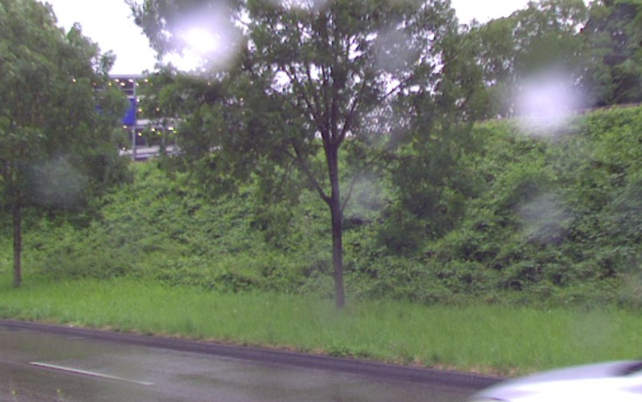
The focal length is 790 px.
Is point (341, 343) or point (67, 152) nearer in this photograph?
point (341, 343)

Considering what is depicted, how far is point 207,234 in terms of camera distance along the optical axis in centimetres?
3055

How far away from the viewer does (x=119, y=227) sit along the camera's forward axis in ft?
115

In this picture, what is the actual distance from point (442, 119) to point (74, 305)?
10896 mm

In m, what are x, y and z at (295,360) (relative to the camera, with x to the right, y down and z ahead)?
(-0.41, 2.44, 12.40)

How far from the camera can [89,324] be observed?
1711 cm

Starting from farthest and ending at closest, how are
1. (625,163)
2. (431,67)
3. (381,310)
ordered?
(625,163)
(381,310)
(431,67)

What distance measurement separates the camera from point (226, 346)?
13.7 meters

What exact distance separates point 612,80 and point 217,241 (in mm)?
28779

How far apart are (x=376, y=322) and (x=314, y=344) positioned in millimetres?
1858

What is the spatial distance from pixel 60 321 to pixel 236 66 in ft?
24.5

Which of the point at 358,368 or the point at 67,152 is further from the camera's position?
the point at 67,152

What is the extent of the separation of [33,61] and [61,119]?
6.77 feet

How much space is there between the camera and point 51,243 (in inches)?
1471

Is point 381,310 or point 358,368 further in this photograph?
point 381,310

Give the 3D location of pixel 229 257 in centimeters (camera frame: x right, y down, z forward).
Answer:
(-311, 187, 2700)

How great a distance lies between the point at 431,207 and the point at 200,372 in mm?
5229

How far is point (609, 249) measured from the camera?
18.6m

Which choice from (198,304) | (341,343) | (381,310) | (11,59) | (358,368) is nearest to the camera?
(358,368)

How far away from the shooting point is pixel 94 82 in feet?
89.1

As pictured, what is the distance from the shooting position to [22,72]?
82.0 ft

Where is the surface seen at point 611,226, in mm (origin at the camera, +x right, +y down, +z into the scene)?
(7237, 616, 19668)

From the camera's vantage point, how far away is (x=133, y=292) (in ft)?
76.1
